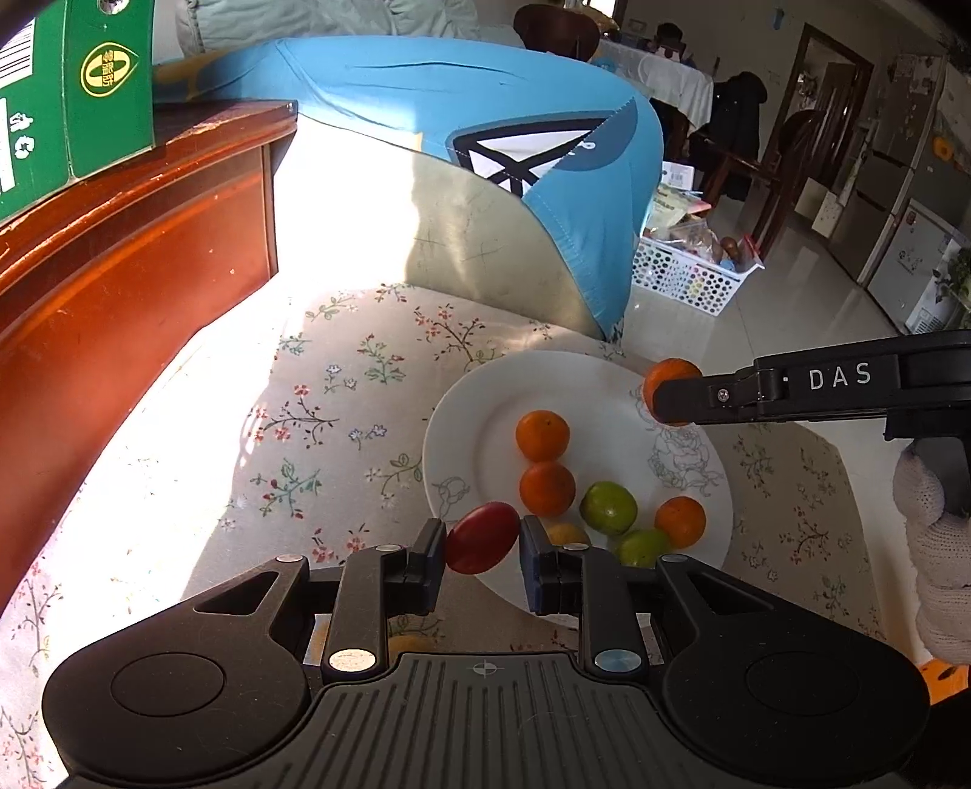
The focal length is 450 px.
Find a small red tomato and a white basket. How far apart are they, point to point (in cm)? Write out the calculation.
Small red tomato: at (482, 537), depth: about 14.5 cm
White basket: at (692, 273), depth: about 110.4 cm
Gap across the image: about 71.3 cm
Depth gap = 110.4 - 14.5 = 95.9 cm
Straight-line distance = sqrt(gap across the image^2 + depth gap^2) = sqrt(71.3^2 + 95.9^2) = 119.5 cm
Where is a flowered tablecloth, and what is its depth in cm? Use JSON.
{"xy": [340, 425], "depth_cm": 27.7}
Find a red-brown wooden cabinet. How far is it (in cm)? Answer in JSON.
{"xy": [121, 273], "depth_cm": 20.4}
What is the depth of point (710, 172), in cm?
165.3
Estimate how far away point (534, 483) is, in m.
0.24
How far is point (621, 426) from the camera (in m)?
0.31
